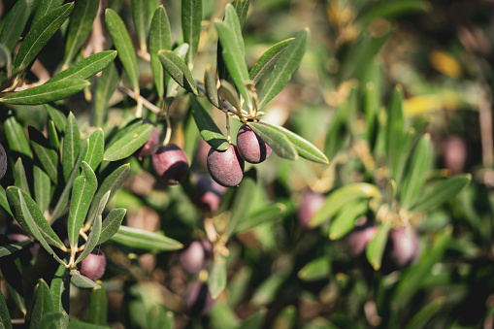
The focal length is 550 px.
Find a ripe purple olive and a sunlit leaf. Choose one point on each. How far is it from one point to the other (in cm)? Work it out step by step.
Ripe purple olive: pixel (226, 166), depth ≈ 25.9 cm
Sunlit leaf: pixel (234, 50), depth ≈ 24.3 cm
Offset across the image ≈ 5.1 cm
Depth offset = 25.9 − 24.3 = 1.6 cm
Straight-line distance = √(offset across the image² + depth offset²) = √(5.1² + 1.6²) = 5.3 cm
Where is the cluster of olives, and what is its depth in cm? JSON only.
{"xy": [394, 246], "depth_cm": 34.4}
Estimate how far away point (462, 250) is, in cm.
40.1
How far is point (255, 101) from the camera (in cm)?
25.5
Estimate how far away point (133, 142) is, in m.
0.276
